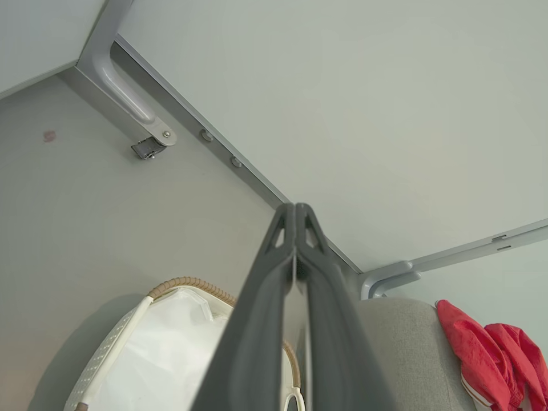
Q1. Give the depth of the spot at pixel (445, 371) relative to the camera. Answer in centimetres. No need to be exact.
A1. 47 centimetres

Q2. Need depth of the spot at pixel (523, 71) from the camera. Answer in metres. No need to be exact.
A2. 0.44 metres

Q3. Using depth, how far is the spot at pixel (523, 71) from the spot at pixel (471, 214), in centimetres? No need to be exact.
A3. 36 centimetres

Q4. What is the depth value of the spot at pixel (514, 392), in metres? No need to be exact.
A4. 0.42 metres

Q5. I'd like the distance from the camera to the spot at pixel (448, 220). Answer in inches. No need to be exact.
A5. 28 inches

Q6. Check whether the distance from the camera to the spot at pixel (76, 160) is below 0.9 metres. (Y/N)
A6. Y

